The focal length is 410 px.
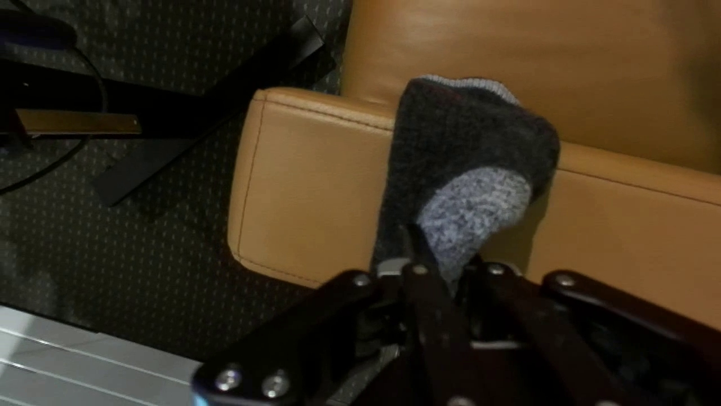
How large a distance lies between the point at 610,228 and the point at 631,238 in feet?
0.037

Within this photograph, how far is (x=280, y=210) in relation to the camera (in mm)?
223

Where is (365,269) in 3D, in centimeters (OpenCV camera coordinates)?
(0.1, 3.4, 22.1)

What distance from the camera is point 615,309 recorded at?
4.21 inches

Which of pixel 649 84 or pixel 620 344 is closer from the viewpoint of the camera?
pixel 620 344

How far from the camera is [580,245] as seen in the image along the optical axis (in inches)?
8.18

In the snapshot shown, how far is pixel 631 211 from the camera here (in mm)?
203

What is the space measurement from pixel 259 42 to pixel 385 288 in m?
0.912

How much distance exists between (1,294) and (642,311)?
1501mm

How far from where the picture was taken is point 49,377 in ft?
2.499

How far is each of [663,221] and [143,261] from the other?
44.12 inches

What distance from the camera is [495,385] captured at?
0.084 meters

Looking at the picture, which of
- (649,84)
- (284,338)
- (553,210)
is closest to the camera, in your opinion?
(284,338)

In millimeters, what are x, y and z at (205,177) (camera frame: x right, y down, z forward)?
(-382, -67, 1003)

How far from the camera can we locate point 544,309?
10.0 centimetres

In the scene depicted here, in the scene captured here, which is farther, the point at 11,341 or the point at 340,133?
the point at 11,341

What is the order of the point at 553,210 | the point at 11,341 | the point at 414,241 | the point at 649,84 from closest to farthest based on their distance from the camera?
1. the point at 414,241
2. the point at 553,210
3. the point at 649,84
4. the point at 11,341

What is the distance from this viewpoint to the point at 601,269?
209mm

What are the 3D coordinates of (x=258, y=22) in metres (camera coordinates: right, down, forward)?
(-0.229, -0.403, 0.912)

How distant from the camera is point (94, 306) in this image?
3.620 feet

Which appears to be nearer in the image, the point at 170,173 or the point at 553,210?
the point at 553,210

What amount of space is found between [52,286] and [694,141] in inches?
54.58

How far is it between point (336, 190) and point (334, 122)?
3.5 cm
